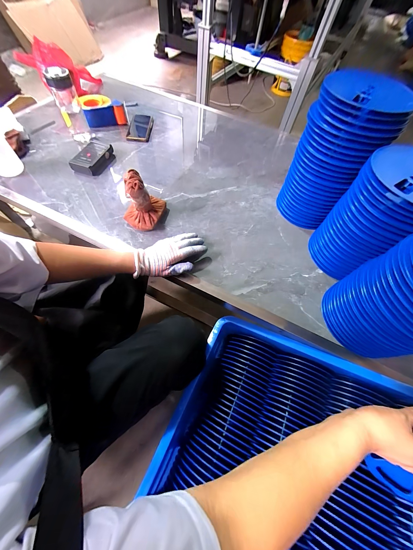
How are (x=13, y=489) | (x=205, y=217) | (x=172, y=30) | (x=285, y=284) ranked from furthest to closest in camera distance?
(x=172, y=30) > (x=205, y=217) > (x=285, y=284) > (x=13, y=489)

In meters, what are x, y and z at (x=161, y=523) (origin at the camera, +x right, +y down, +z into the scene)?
(-0.038, 0.210, 0.173)

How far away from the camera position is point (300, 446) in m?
0.263

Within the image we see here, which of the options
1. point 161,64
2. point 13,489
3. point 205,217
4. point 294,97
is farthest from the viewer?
point 161,64

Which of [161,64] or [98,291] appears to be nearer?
[98,291]

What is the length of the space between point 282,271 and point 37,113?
100.7cm

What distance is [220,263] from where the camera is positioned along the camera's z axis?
51.2cm

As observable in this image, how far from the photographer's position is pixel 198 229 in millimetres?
555

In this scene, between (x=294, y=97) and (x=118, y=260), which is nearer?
(x=118, y=260)

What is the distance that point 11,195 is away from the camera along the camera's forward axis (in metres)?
0.542

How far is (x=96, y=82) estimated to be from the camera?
837mm

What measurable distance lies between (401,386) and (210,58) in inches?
58.57

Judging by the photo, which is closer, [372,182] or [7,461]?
[7,461]

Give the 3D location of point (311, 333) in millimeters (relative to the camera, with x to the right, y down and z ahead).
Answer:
(231, 129, 447)

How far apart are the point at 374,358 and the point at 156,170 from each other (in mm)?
756

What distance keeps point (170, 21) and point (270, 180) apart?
2.316 meters

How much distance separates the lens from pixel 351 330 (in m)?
0.440

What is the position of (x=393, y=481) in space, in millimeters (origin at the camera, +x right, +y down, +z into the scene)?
(311, 344, 339)

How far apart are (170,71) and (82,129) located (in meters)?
2.036

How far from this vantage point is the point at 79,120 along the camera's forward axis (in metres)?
0.645

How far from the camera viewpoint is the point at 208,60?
104.4 cm

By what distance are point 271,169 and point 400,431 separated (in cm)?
72.0

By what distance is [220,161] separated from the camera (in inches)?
27.64
